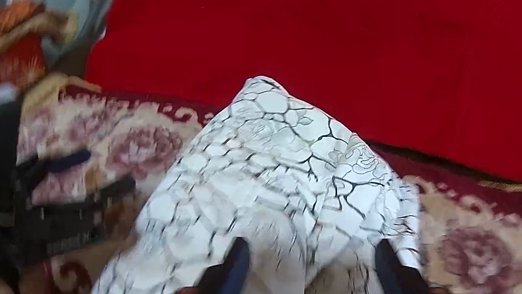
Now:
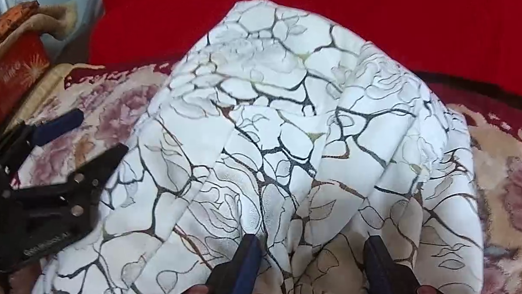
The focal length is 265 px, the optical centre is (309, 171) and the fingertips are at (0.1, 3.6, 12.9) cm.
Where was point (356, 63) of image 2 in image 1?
[346, 148]
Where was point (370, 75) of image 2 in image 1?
[356, 157]
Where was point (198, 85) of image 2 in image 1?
[233, 159]
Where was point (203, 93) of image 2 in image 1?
[238, 165]
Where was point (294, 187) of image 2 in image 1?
[304, 226]
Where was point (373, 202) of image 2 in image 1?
[357, 239]
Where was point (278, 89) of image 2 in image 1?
[291, 162]
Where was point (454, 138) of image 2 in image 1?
[406, 206]
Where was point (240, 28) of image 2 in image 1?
[257, 107]
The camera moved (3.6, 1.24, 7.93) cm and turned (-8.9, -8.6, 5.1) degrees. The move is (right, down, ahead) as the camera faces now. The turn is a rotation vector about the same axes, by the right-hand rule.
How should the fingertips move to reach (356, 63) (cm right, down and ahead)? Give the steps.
Same point in image 1: (346, 148)
Lens distortion: too large to triangulate
Estimated depth ≈ 15.4 cm
Right of the camera ≈ 3.0 cm
Down from the camera ≈ -6.8 cm
From the fingertips = (right, down, depth) - fingertips = (3.0, -6.8, 15.4) - (0.1, 3.6, 12.9) = (2.9, -10.4, 2.5) cm
If I closed now, would that point be between the fingertips? no
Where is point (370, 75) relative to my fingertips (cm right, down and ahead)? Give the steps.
Same point in image 1: (356, 157)
Lens distortion: too large to triangulate
Estimated depth ≈ 14.7 cm
Right of the camera ≈ 3.6 cm
Down from the camera ≈ -5.7 cm
From the fingertips = (right, down, depth) - fingertips = (3.6, -5.7, 14.7) - (0.1, 3.6, 12.9) = (3.5, -9.3, 1.8) cm
If I closed now, would that point be between the fingertips? no
